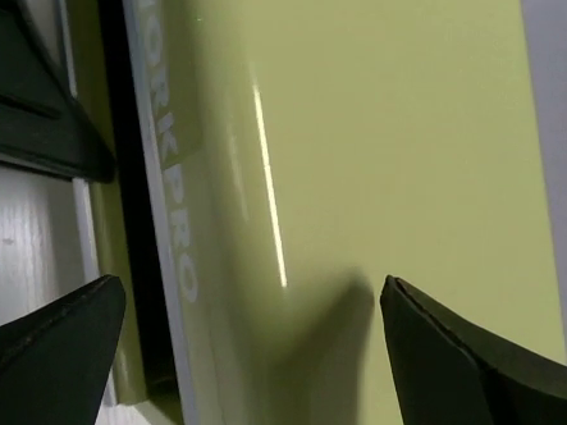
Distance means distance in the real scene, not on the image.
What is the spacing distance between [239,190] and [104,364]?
0.198ft

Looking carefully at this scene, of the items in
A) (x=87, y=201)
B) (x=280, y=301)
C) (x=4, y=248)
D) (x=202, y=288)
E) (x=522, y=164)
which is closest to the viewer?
(x=280, y=301)

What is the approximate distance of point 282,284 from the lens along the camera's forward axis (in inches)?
5.73

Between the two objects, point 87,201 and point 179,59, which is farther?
point 87,201

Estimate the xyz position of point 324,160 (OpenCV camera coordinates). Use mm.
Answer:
(12, -16, 153)

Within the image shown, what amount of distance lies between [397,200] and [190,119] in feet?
0.23

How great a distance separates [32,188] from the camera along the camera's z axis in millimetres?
297

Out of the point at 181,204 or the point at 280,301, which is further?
the point at 181,204

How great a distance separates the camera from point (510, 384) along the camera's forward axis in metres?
0.07

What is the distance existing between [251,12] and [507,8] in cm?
11.2

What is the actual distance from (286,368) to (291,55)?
0.09 m

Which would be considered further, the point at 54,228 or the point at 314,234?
the point at 54,228

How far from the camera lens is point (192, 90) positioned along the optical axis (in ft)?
0.51

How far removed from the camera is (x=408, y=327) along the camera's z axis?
0.12m

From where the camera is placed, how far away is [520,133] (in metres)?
0.20

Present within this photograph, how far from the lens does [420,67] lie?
174 millimetres

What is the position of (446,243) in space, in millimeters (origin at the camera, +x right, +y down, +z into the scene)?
(56, 11, 175)

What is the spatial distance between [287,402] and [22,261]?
0.21 meters

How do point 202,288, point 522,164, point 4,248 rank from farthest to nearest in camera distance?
1. point 4,248
2. point 522,164
3. point 202,288

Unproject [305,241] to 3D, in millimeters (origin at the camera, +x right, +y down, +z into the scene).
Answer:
(6, 9, 149)

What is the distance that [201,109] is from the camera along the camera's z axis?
15.0cm

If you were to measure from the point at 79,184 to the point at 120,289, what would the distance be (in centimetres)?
10.6

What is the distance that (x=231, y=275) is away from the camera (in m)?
0.15
